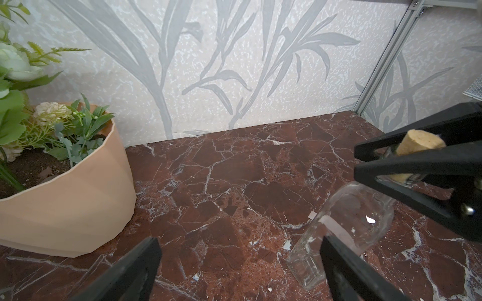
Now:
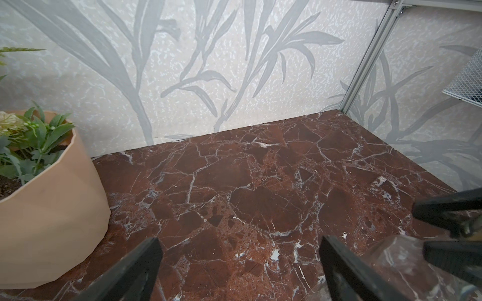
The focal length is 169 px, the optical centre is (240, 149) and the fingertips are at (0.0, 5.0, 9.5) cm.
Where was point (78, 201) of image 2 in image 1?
[115, 182]
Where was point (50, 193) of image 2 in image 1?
[95, 172]
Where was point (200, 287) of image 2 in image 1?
[217, 269]
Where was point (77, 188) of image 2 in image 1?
[115, 171]
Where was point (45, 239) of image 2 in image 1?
[89, 213]
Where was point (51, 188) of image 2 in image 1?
[96, 168]
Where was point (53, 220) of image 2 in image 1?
[96, 196]
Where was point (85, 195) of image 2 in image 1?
[119, 179]
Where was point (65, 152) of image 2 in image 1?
[107, 138]
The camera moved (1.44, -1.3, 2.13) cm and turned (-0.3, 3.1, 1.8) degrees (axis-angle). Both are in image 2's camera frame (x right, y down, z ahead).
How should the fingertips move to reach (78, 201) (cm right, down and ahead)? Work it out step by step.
Same point in image 1: (115, 182)
Lens distortion: small
Without the rotation = (115, 182) rotated by (0.3, -3.1, -1.8) degrees = (102, 187)
Parallax in x = 102 - 78 = 24 px
Pixels from centre = 102 - 240 = -138 px
Depth = (focal length · move right - pixels from centre · move ahead) / parallax = (169 · 1.44 - (-138) · 2.13) / 24 = (243.36 - (-293.94)) / 24 = 537.3 / 24 = 22.4 cm
Right of the camera ≈ -21.5 cm
Down from the camera ≈ 6.4 cm
Offset = (right, down, depth) - fingertips = (-21.5, 6.4, 22.4) - (0.0, 5.0, 9.5) = (-21.5, 1.4, 12.9) cm
If I closed now, would that point be between the fingertips? no
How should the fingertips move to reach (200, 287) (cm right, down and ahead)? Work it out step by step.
Same point in image 1: (217, 269)
Lens distortion: small
Without the rotation = (217, 269) rotated by (0.3, -3.1, -1.8) degrees = (212, 269)
Parallax in y = 269 - 287 = -18 px
Pixels from centre = 269 - 149 = 120 px
Depth = (focal length · move down - pixels from centre · move ahead) / parallax = (169 · (-1.3) - 120 · 2.13) / (-18) = (-219.7 - 255.6) / (-18) = -475.3 / (-18) = 26.4 cm
Right of the camera ≈ -6.2 cm
Down from the camera ≈ 20.2 cm
Offset = (right, down, depth) - fingertips = (-6.2, 20.2, 26.4) - (0.0, 5.0, 9.5) = (-6.2, 15.2, 16.9) cm
If I closed now, would that point be between the fingertips? no
